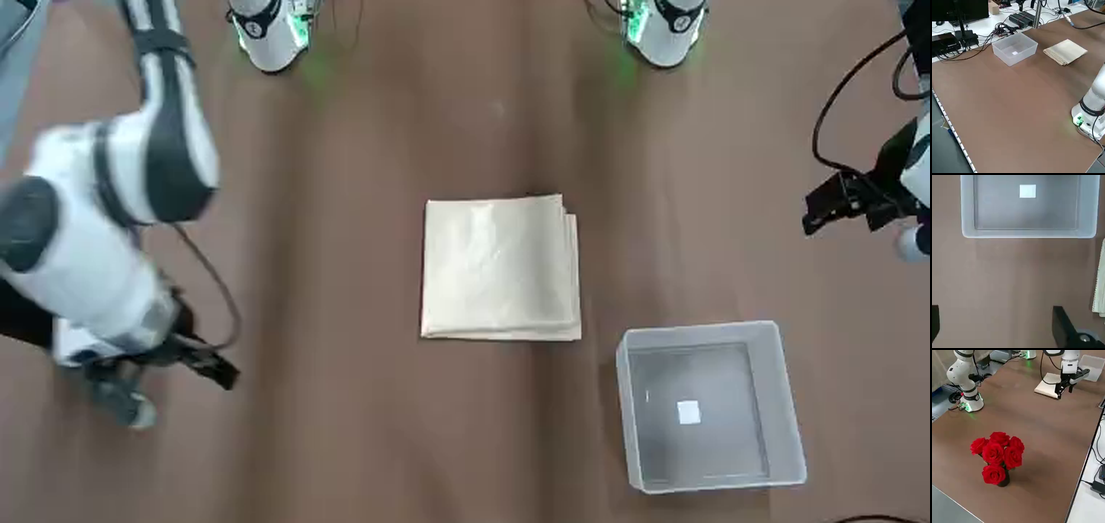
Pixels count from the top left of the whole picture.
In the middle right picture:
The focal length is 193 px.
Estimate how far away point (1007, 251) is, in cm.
57.1
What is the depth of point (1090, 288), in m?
0.583
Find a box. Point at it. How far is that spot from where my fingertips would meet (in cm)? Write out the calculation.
Where the fingertips would meet: pixel (997, 309), depth ≈ 15.6 cm
Box: pixel (1028, 232), depth ≈ 51.9 cm
Ahead = object depth - fingertip depth = 51.9 - 15.6 = 36.3 cm
Right of the fingertips ≈ 6.5 cm
Down from the fingertips ≈ -8.8 cm
Straight-line distance = sqrt(ahead^2 + right^2 + down^2) = sqrt(36.3^2 + 6.5^2 + (-8.8)^2) = 37.9 cm
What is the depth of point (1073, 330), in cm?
10.8
